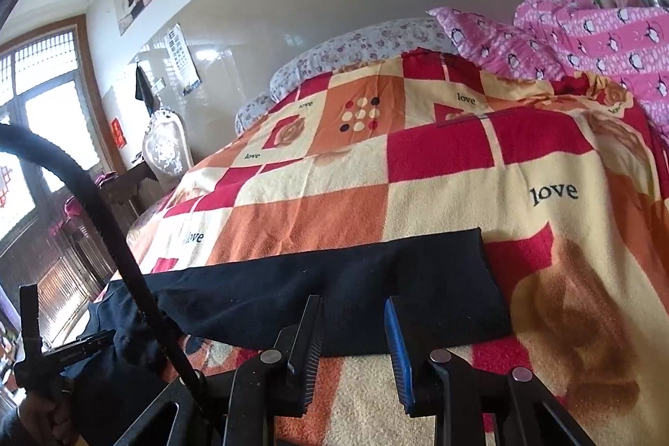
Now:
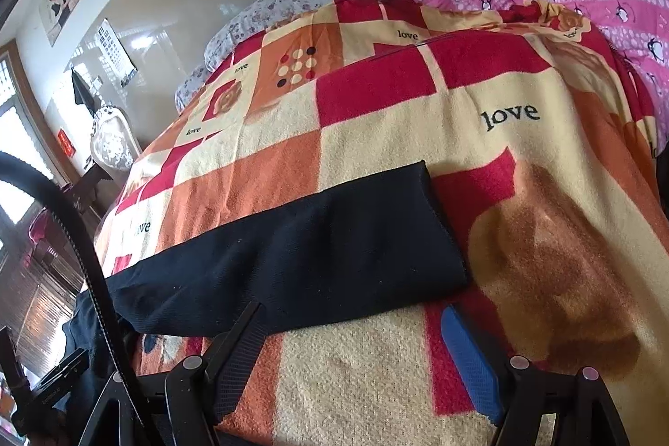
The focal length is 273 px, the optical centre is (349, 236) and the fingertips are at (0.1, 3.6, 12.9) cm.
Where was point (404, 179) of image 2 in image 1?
[463, 241]
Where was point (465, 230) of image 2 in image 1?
[509, 291]
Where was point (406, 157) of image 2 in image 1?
[463, 223]
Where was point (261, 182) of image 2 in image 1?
[327, 221]
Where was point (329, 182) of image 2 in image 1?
[394, 234]
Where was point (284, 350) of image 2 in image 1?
[344, 372]
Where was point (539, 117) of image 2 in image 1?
[578, 197]
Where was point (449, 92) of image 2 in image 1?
[505, 167]
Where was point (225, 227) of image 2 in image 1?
[289, 257]
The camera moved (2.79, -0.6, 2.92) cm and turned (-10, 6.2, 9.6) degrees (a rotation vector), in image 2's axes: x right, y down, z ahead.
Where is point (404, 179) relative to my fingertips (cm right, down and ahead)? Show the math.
Same point in image 1: (463, 241)
Lens distortion: too large to triangulate
Depth: about 18.0 cm
Right of the camera: about 3.7 cm
Down from the camera: about -3.9 cm
Offset = (right, down, depth) - fingertips = (3.7, -3.9, 18.0) - (0.1, 3.6, 12.9) = (3.6, -7.5, 5.1) cm
If I closed now, would that point be between the fingertips? no
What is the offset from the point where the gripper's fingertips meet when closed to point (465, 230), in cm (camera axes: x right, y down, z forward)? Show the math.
Same point in image 1: (509, 291)
Lens distortion: too large to triangulate
Depth: about 15.0 cm
Right of the camera: about 6.8 cm
Down from the camera: about -0.3 cm
Offset = (right, down, depth) - fingertips = (6.8, -0.3, 15.0) - (0.1, 3.6, 12.9) = (6.7, -3.9, 2.1) cm
If I closed now, would that point be between the fingertips? no
